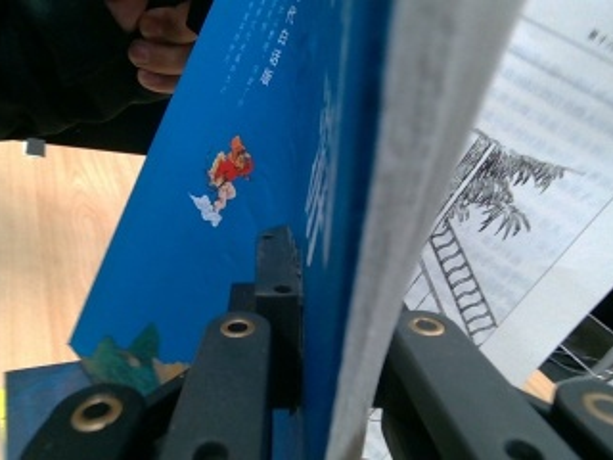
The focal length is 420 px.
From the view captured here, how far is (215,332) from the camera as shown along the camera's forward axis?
70mm

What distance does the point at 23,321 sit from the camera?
29.7cm

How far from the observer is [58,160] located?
50.1 centimetres

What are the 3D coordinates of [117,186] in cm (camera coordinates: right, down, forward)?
(-23.6, -5.4, 50.2)

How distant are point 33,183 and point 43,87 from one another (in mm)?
246

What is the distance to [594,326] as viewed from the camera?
1.288 ft

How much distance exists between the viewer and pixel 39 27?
216 mm

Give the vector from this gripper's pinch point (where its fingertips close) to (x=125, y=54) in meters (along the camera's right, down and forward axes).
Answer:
(-0.099, -0.105, 0.108)

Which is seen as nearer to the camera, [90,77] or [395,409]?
[395,409]

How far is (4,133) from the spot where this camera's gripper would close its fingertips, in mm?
282

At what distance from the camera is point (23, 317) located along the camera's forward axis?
0.980ft

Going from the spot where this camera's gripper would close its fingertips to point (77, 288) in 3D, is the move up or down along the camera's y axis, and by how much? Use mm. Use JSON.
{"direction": "down", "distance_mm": 42}

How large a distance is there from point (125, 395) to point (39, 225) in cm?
41.0

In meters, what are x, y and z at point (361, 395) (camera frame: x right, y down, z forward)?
(0.008, 0.025, 0.064)

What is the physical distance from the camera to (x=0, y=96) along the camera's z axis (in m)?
0.251

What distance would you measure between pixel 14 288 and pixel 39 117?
0.146 metres

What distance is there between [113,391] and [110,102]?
0.789ft

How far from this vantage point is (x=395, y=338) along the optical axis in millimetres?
73

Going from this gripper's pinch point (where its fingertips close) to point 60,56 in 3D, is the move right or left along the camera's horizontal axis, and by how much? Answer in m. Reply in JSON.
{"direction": "left", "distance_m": 0.135}

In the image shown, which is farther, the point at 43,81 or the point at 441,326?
the point at 43,81

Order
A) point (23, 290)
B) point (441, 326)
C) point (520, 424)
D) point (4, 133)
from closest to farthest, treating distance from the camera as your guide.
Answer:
point (520, 424) → point (441, 326) → point (4, 133) → point (23, 290)

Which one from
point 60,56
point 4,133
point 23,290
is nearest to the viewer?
point 60,56

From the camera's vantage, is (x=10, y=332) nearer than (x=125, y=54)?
No

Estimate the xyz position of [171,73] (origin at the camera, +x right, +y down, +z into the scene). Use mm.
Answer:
(-76, -87, 226)

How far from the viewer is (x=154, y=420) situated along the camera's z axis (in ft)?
0.197
